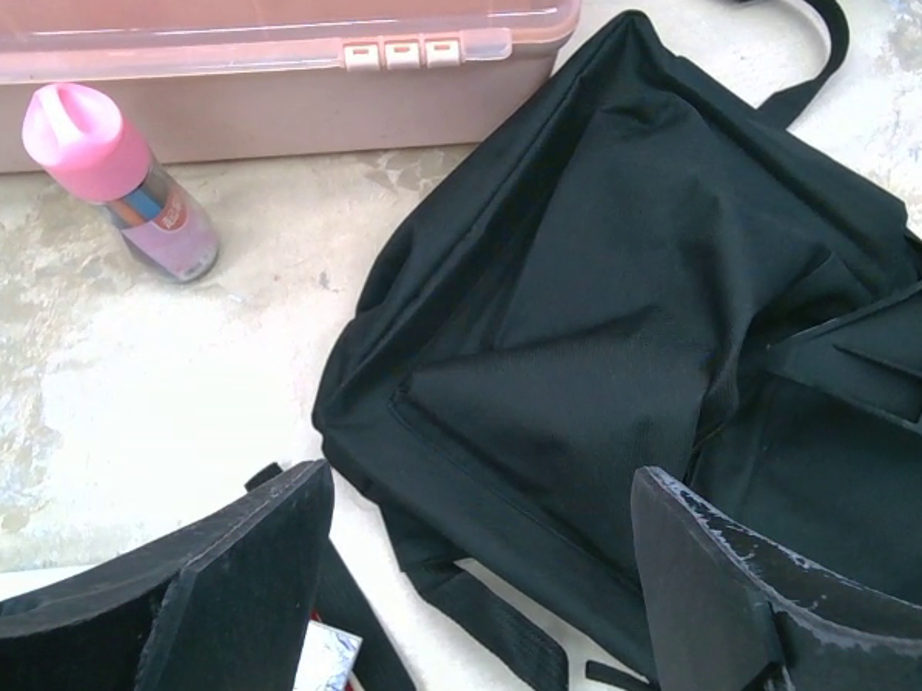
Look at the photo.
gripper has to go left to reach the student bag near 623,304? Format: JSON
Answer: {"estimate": false}
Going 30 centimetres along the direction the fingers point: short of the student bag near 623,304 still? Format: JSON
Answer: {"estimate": false}
